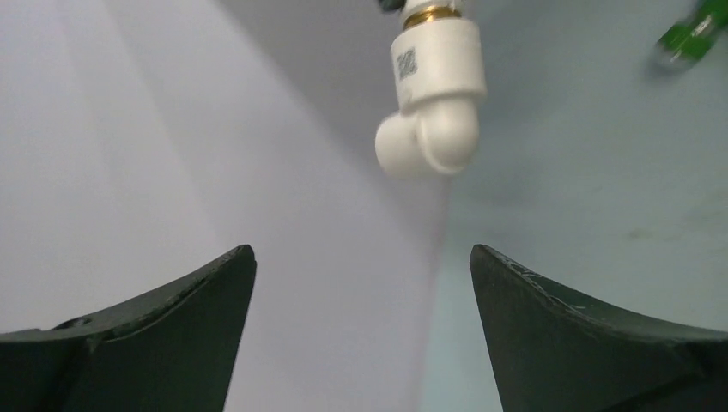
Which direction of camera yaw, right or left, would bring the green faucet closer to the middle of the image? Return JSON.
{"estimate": "right"}
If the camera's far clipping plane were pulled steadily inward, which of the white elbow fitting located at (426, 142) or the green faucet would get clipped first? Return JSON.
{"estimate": "the green faucet"}
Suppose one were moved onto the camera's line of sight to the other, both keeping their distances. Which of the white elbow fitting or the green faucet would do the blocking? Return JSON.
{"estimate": "the white elbow fitting"}
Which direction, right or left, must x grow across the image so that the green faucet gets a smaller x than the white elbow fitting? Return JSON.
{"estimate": "left"}
